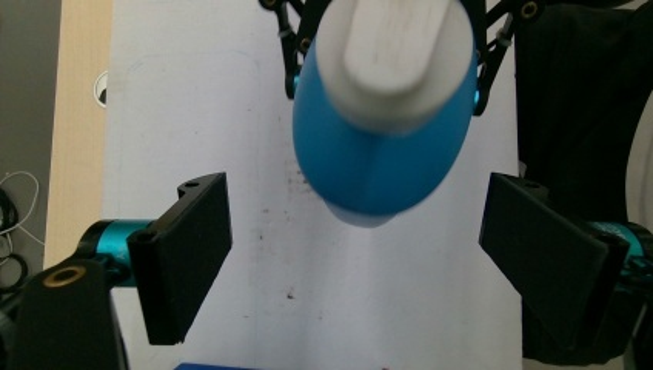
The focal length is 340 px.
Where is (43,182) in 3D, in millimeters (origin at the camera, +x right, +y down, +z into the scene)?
(-995, -9, 1166)

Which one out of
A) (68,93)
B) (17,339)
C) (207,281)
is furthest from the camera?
(68,93)

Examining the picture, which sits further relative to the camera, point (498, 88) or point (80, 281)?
point (498, 88)

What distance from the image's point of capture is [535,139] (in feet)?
1.281

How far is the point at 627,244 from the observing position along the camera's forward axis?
6.2 cm

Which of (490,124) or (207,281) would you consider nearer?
(207,281)

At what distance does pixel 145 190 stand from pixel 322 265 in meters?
0.239

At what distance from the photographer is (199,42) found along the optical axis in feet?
1.382

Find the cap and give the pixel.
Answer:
[395,59]

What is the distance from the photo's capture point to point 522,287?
8.5 cm

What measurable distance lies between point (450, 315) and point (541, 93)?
276 millimetres

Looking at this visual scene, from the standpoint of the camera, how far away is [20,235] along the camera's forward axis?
1.158 metres

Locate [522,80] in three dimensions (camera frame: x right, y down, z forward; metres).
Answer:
(0.231, -0.123, 0.391)

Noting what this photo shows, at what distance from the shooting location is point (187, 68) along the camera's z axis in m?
0.420

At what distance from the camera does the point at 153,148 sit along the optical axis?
0.417 meters

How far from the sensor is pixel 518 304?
0.364 m

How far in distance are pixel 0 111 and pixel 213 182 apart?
1609mm

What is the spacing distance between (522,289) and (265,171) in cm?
34.2
